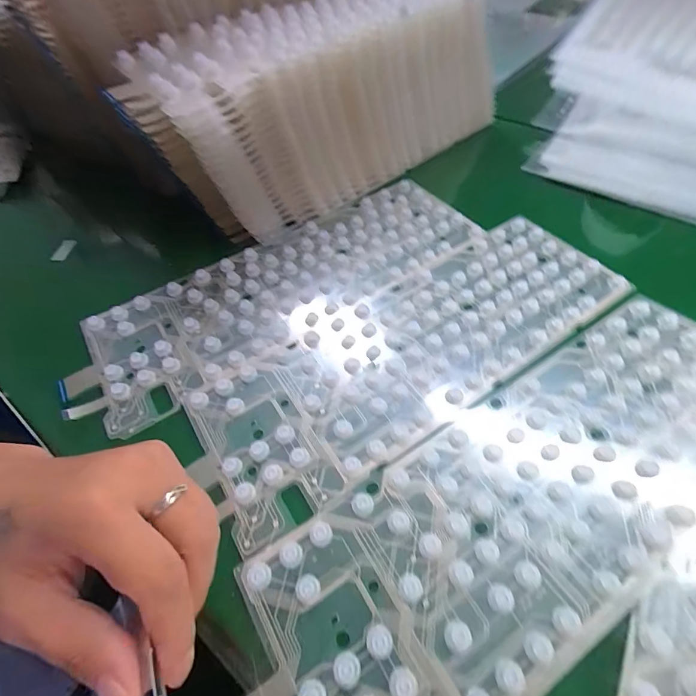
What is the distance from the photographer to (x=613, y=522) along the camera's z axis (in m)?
0.204

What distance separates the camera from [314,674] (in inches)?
7.03

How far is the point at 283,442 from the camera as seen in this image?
0.244 metres

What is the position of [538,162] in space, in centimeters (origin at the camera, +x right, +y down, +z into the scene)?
(21.5, -21.0, 42.7)

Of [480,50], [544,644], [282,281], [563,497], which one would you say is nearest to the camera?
[544,644]

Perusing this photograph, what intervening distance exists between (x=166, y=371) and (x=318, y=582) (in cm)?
18.1

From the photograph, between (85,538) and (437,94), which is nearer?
(85,538)

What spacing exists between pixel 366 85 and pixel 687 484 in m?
0.398

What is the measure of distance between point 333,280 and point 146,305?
6.36 inches

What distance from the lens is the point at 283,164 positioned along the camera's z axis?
34.4 cm

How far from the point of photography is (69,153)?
48.7 cm

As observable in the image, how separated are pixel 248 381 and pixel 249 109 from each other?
207 mm

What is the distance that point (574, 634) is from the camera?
0.180 metres

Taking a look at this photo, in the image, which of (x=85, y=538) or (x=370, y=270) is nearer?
(x=85, y=538)

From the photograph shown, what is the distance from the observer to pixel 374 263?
34.4 cm

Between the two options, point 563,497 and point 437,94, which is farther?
point 437,94

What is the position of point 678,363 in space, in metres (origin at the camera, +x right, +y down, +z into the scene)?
(0.223, 0.011, 0.254)

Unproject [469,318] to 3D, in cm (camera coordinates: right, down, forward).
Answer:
(9.6, -2.3, 29.9)

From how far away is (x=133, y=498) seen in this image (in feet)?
0.486

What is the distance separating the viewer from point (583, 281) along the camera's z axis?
316 mm

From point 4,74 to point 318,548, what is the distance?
599 mm

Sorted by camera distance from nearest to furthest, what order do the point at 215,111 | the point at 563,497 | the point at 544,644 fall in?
the point at 544,644, the point at 563,497, the point at 215,111

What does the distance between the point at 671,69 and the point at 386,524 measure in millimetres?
571
